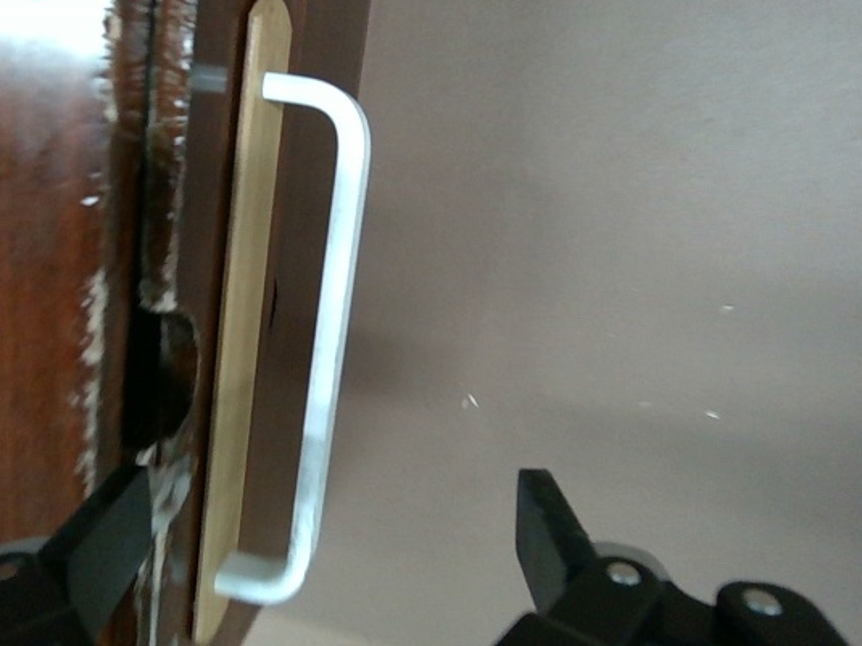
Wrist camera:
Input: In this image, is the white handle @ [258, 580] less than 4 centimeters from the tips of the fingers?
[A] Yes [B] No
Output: B
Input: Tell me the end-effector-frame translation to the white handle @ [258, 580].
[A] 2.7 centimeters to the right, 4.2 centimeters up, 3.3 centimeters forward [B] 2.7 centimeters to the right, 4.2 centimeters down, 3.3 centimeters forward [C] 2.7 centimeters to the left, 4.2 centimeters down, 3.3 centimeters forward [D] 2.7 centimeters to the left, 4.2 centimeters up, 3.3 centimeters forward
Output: C
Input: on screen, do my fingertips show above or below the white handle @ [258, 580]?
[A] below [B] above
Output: B
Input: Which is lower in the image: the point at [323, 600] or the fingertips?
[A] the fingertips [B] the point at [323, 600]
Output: B
